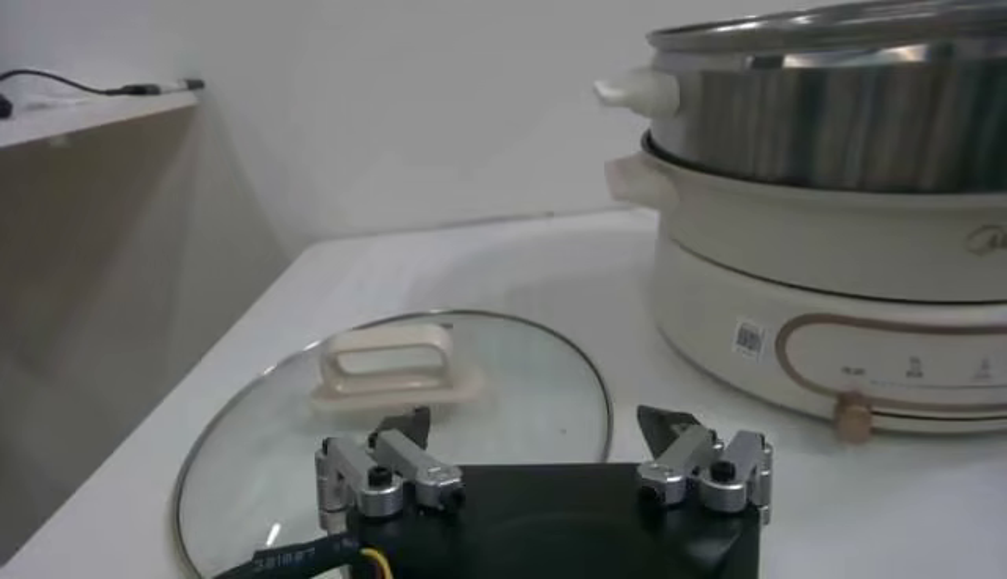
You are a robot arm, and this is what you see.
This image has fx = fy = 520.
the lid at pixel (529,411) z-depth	0.351 m
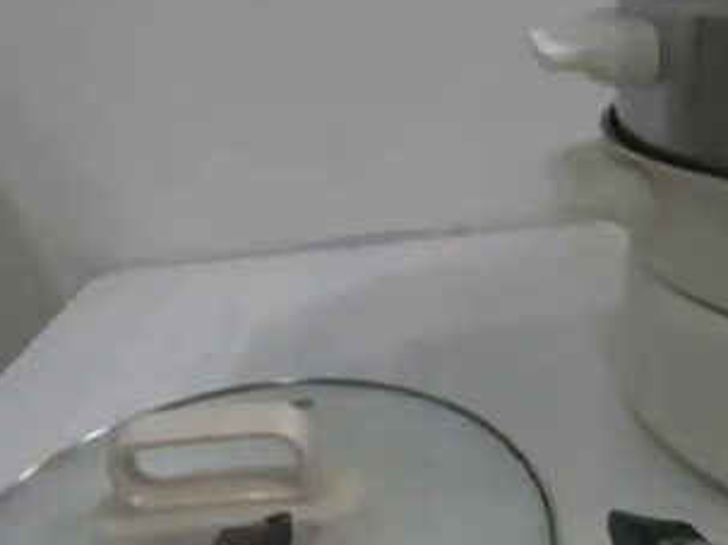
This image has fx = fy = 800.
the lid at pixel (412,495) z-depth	0.375 m
